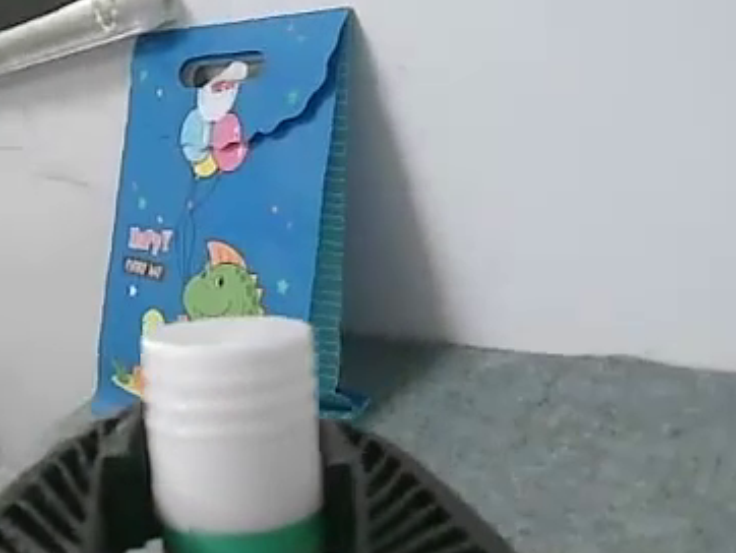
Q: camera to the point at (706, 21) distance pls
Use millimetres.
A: 392 mm
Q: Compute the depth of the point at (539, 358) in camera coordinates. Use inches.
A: 20.6 in
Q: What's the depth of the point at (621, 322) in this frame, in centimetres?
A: 49.3 cm
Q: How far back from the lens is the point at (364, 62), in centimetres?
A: 48.5 cm
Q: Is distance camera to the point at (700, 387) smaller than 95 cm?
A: yep
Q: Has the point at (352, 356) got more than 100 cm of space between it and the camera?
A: nope
